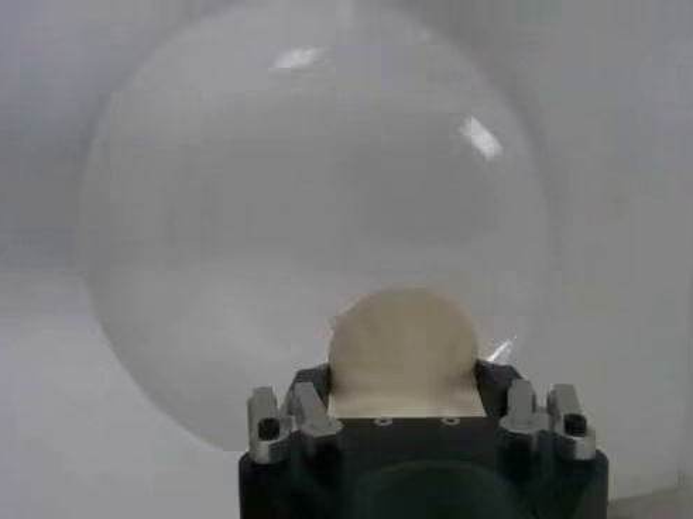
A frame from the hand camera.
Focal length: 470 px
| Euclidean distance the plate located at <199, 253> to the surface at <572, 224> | 287 millimeters. |
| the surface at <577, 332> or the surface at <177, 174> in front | The surface at <177, 174>. |
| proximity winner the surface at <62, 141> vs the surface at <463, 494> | The surface at <463, 494>. |
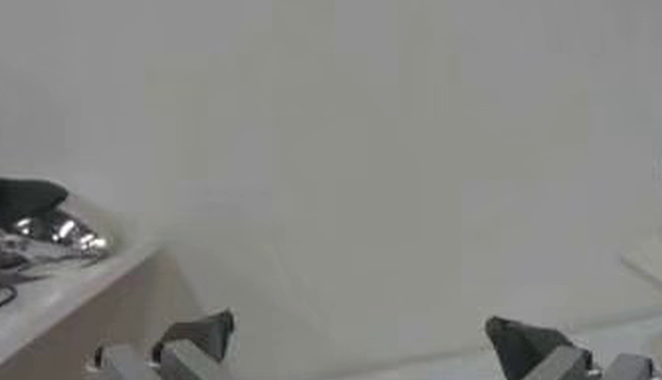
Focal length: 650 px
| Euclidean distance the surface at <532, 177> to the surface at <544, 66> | 111 millimeters. |
